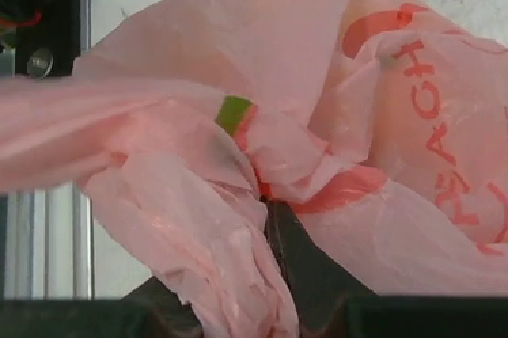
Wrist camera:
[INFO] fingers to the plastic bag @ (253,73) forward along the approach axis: 4.8cm
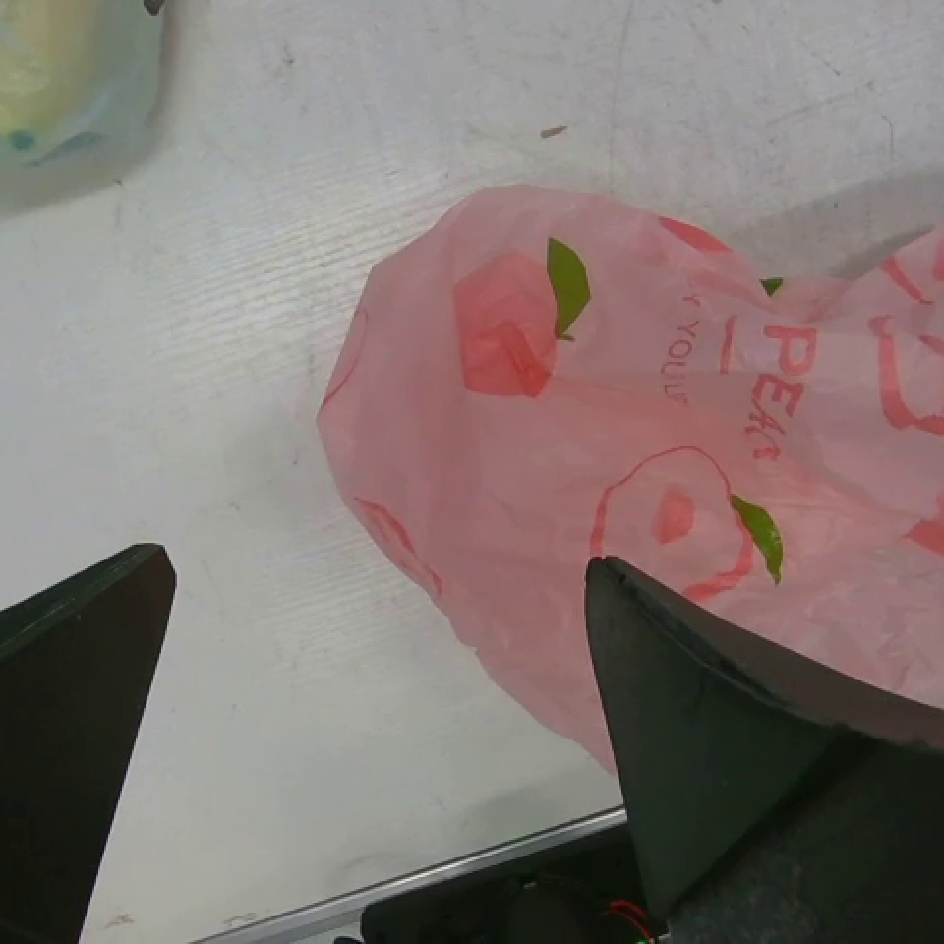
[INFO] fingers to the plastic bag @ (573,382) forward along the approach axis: 13.5cm
